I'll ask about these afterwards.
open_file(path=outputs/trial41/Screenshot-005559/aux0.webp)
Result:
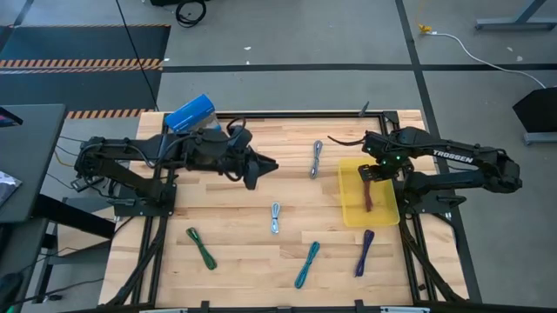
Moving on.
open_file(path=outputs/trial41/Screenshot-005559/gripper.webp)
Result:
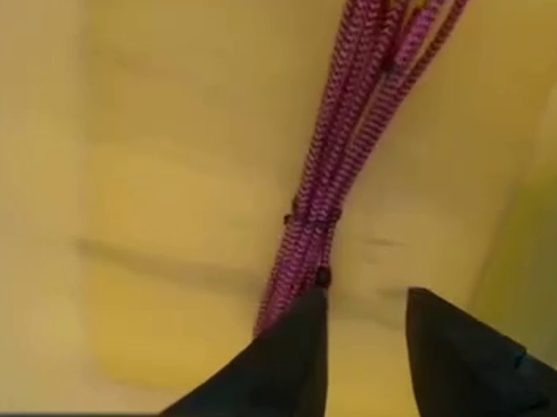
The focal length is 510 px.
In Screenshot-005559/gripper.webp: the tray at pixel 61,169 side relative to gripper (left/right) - left
